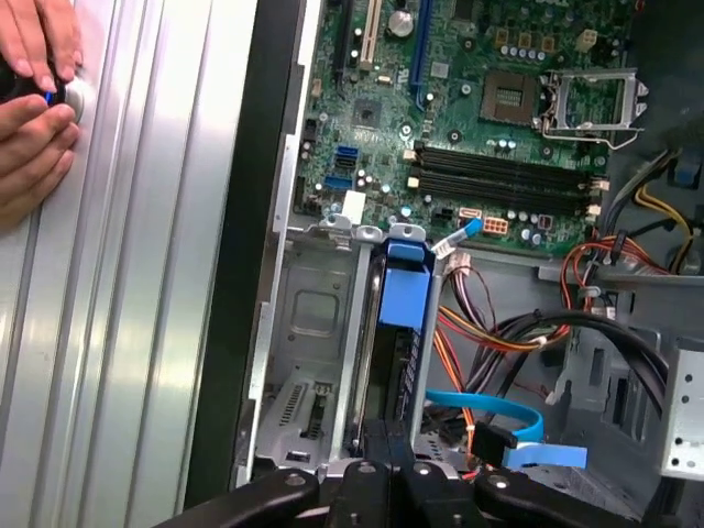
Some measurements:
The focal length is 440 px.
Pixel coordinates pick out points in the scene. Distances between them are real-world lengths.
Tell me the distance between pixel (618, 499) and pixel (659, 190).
Somewhere around 24.3cm.

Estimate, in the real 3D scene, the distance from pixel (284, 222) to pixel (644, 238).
Estimated: 31.4cm.

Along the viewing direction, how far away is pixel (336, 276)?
36.0cm.

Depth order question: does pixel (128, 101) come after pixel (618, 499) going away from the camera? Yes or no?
Yes

